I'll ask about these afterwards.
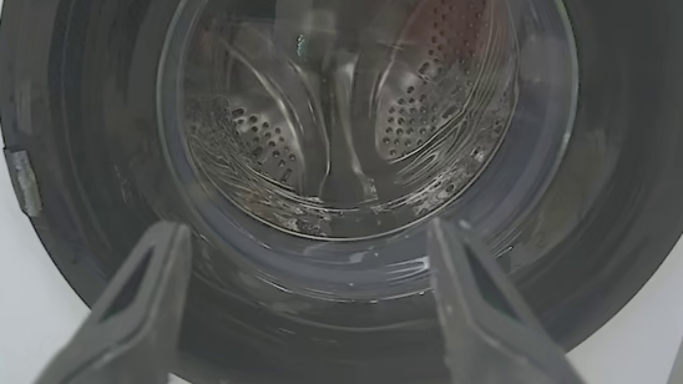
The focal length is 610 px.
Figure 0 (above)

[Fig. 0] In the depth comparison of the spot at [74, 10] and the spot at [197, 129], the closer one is the spot at [74, 10].
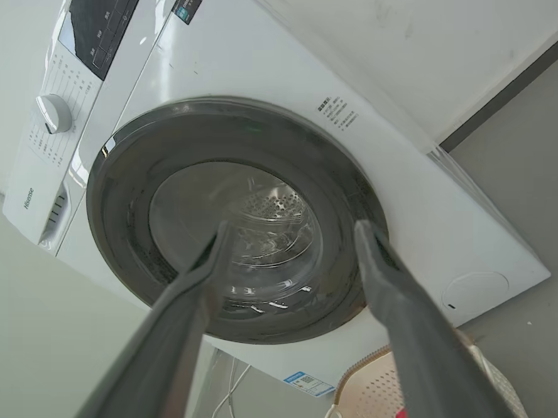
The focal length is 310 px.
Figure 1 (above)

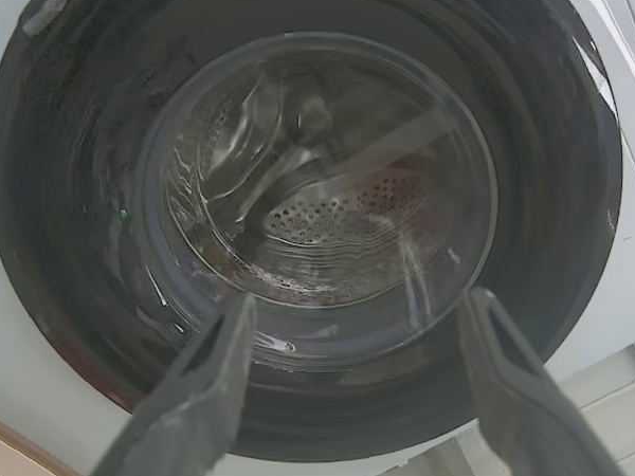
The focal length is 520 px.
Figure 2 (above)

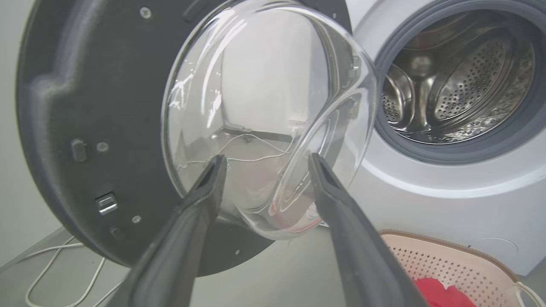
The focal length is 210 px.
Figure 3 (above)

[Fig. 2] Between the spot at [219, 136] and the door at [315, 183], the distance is 0.095 m.
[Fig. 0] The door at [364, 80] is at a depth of 0.486 m.
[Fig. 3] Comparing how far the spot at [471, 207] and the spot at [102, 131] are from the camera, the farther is the spot at [471, 207].
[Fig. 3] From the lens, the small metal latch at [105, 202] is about 0.150 m away.
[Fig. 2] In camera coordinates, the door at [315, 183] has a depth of 0.495 m.
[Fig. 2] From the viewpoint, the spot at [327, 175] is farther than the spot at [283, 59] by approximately 0.074 m.
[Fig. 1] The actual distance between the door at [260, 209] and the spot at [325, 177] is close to 0.184 m.
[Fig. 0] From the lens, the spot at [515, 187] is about 0.508 m away.
